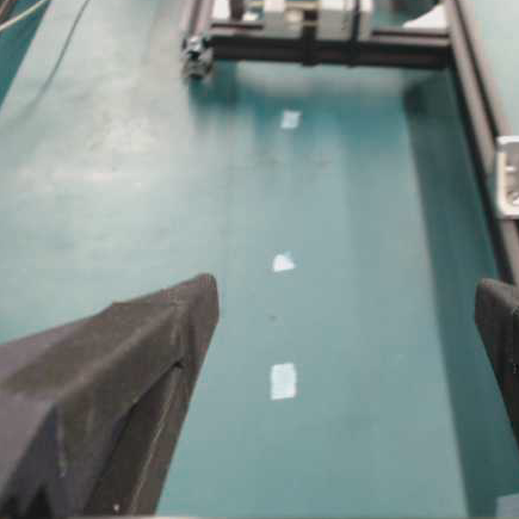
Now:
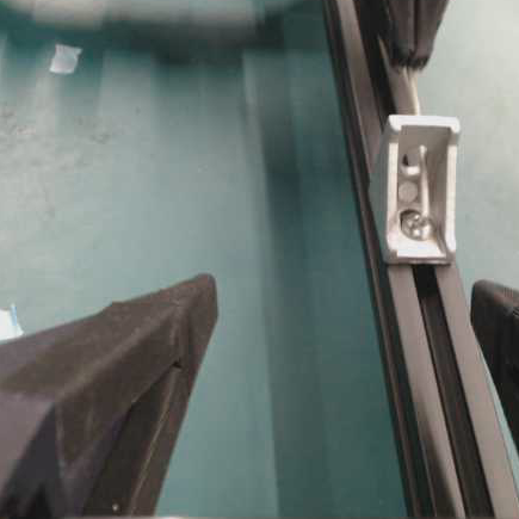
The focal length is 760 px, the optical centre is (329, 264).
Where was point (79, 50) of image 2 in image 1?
[299, 113]
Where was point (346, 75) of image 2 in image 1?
[469, 120]
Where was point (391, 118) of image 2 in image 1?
[499, 138]
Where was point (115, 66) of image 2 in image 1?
[320, 122]
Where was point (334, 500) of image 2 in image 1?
[474, 348]
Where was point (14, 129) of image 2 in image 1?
[268, 161]
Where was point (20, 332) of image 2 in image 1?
[292, 266]
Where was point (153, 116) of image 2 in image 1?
[347, 151]
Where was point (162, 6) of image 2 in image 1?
[344, 83]
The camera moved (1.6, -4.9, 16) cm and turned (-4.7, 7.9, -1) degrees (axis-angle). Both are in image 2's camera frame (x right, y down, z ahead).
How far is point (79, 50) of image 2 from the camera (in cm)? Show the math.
In image 1: (299, 113)
Lens distortion: small
Without the rotation = (299, 113) rotated by (4.7, -7.9, 1) degrees = (194, 43)
Parallax in x = 194 − 79 = 115 px
Pixels from centre = 194 − 329 = -135 px
Depth = (focal length × move right − pixels from centre × move ahead) ÷ parallax = (760 × 1.6 − (-135) × 16) ÷ 115 = (1216 − (-2160)) ÷ 115 = 3376 ÷ 115 = 29.4 cm
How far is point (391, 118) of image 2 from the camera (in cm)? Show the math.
In image 1: (499, 138)
Lens distortion: small
Without the rotation = (499, 138) rotated by (4.7, -7.9, 1) degrees = (396, 78)
Parallax in y = 78 − 118 = -40 px
Pixels from centre = 78 − 264 = -186 px
Depth = (focal length × move down − pixels from centre × move ahead) ÷ parallax = (760 × (-4.9) − (-186) × 16) ÷ (-40) = (-3724 − (-2976)) ÷ (-40) = -748 ÷ (-40) = 18.7 cm
